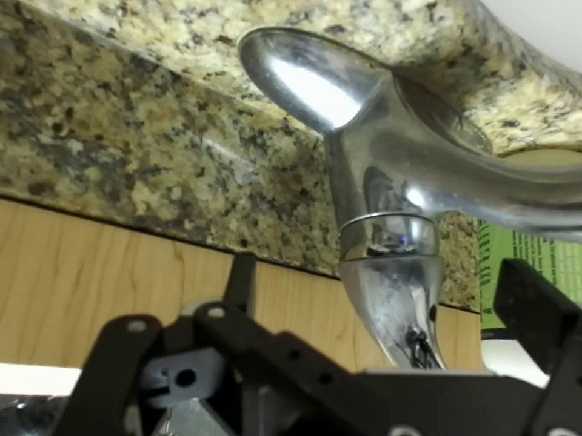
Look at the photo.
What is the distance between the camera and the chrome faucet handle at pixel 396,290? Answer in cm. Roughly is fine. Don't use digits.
eighteen centimetres
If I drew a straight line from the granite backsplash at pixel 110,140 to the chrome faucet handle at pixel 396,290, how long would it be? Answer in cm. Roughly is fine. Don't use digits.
thirteen centimetres
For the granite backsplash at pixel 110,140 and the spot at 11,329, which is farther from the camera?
the granite backsplash at pixel 110,140
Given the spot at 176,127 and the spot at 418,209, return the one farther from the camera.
the spot at 176,127
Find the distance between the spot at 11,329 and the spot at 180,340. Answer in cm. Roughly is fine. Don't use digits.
eight centimetres
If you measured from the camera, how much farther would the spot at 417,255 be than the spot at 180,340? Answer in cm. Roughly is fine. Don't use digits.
seven centimetres
